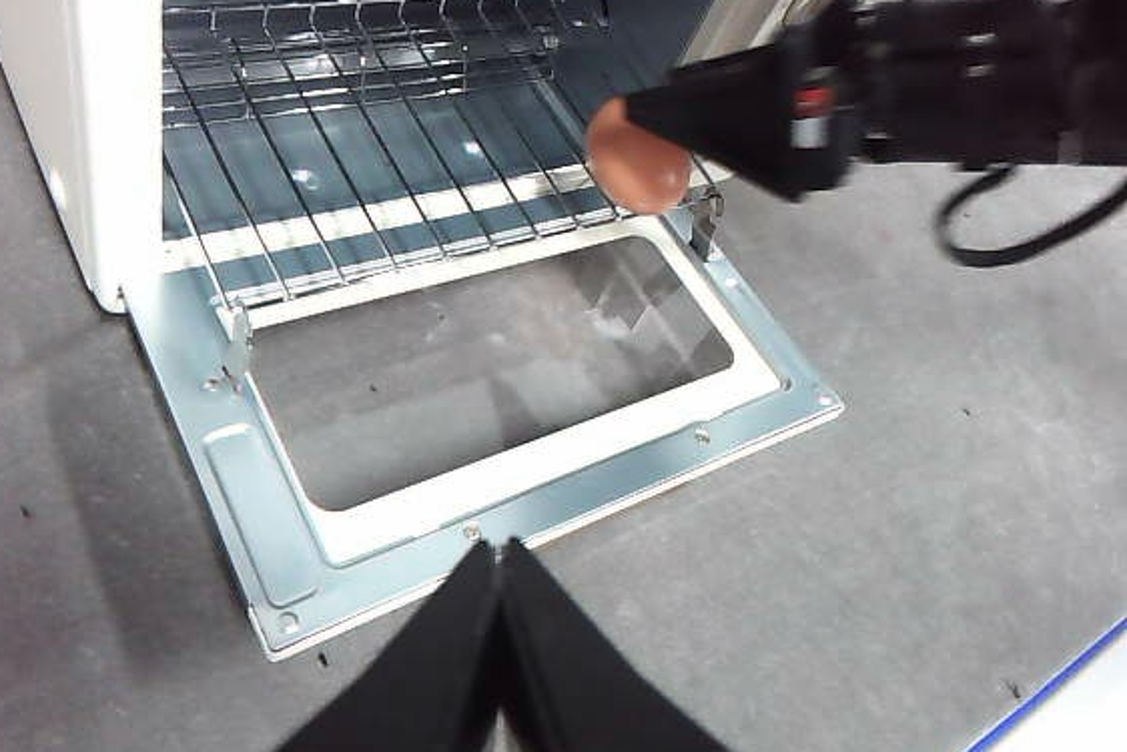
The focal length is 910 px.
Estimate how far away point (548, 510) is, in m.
0.400
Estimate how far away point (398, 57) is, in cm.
53.0
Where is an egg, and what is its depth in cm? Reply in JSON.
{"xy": [640, 163], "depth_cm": 40.9}
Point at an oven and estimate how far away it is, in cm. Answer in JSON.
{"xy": [27, 25], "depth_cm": 32.9}
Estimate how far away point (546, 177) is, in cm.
48.1
